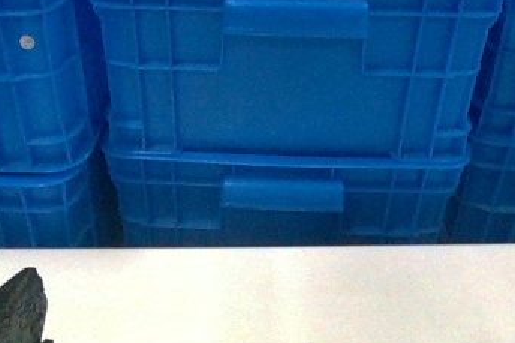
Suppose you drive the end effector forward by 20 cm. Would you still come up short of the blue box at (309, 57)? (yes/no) Yes
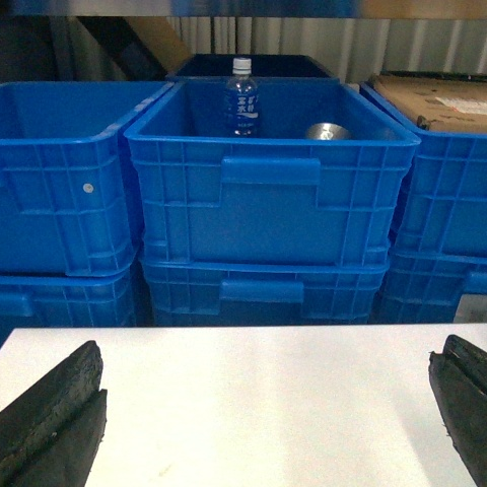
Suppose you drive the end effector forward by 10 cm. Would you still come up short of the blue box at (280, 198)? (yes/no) Yes
